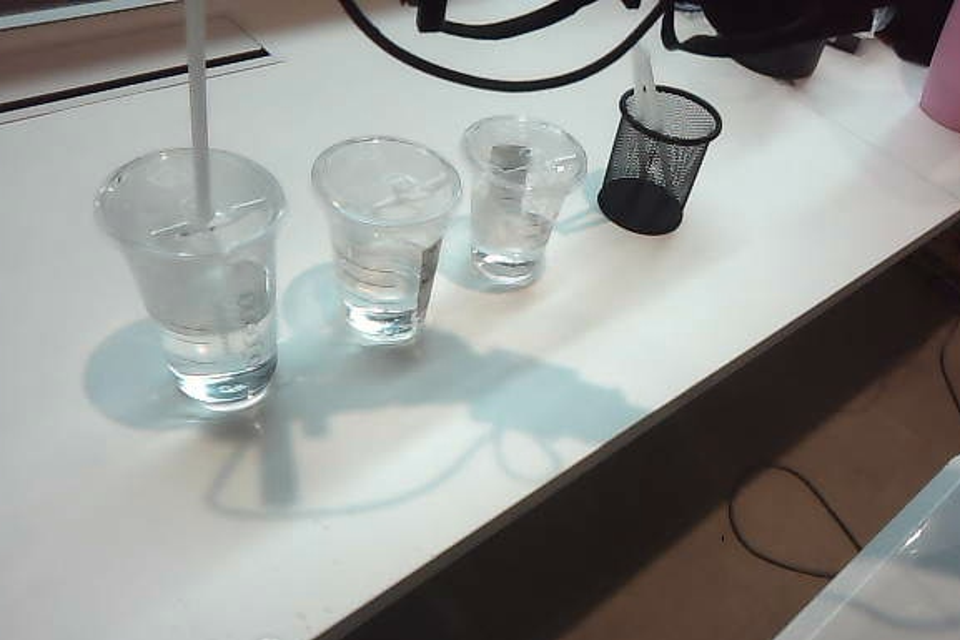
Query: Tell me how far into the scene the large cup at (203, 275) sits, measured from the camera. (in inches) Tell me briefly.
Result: 16.0 inches, roughly.
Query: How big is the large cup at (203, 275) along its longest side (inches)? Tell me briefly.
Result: Maybe 6.0 inches.
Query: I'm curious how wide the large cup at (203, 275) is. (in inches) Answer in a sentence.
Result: It measures about 3.2 inches.
